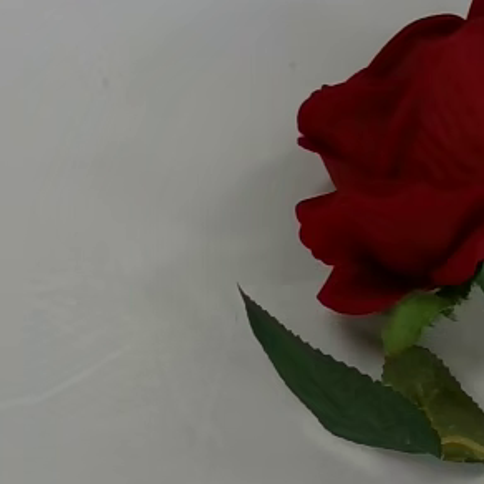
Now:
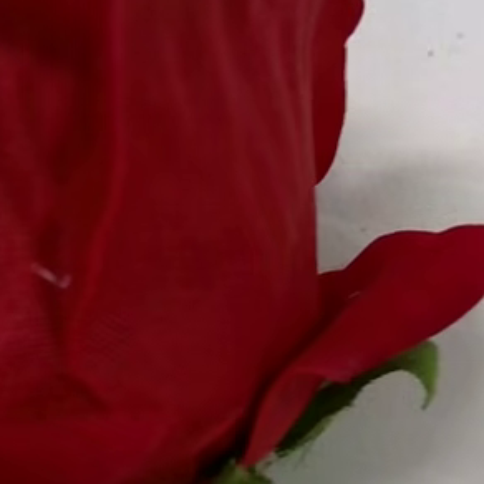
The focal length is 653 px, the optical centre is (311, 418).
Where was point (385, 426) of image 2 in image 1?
out of view
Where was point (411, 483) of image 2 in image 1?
out of view
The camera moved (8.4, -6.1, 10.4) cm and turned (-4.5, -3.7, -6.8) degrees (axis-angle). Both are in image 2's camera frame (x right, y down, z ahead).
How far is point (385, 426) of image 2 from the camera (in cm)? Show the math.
Same point in image 1: out of view, so can't triangulate
Depth ~ 10.7 cm
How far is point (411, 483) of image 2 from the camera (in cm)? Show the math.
Same point in image 1: out of view, so can't triangulate
Depth ~ 10.8 cm
